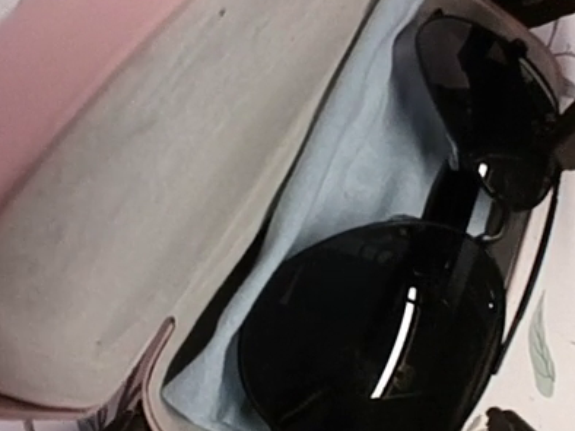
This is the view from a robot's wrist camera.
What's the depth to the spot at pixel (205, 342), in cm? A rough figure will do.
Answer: 10 centimeters
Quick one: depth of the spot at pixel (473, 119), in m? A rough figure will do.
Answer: 0.12 meters
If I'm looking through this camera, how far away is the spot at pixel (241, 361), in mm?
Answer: 95 millimeters
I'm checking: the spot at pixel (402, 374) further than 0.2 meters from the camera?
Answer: no
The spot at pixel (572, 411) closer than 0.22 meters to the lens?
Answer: yes
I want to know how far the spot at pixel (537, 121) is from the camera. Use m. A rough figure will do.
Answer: 0.12 meters
